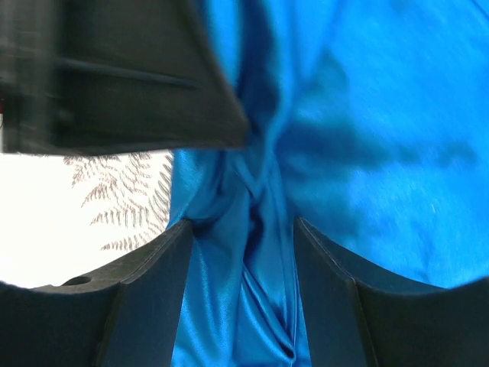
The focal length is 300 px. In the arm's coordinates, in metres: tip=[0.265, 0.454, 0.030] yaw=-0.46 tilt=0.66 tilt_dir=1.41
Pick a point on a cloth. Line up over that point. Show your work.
Cloth: at (362, 93)
Where the gripper would land: (243, 223)
Gap right in the picture ~ 0.053 m
Gap up in the picture ~ 0.063 m
Picture right, in the arm's axes = (cos(yaw), sin(yaw)) = (cos(-0.46), sin(-0.46)) = (0.896, -0.444)
Picture up, in the arm's axes = (-sin(yaw), cos(yaw)) = (0.444, 0.896)
Move = gap right * picture right + gap up * picture up = 0.053 * (0.896, -0.444) + 0.063 * (0.444, 0.896) = (0.075, 0.033) m
Target = tip + move = (0.265, 0.454) + (0.075, 0.033) = (0.340, 0.487) m
Distance to move = sqrt(0.075**2 + 0.033**2) = 0.082 m
Lined up before the move (within 0.02 m)? 0.082 >= 0.02, so no
